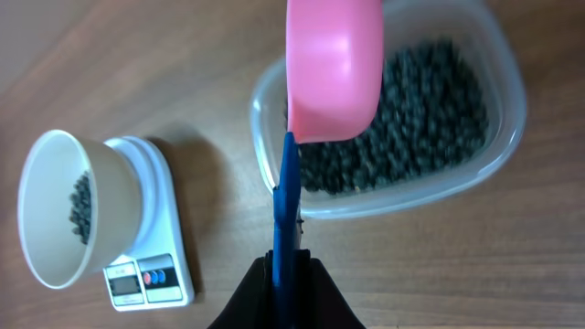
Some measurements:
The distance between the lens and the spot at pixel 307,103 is 0.114 metres.
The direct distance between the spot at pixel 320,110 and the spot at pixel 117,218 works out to 0.271 metres.
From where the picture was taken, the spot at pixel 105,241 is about 0.289 metres away.
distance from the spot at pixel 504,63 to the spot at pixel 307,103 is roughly 0.112 metres
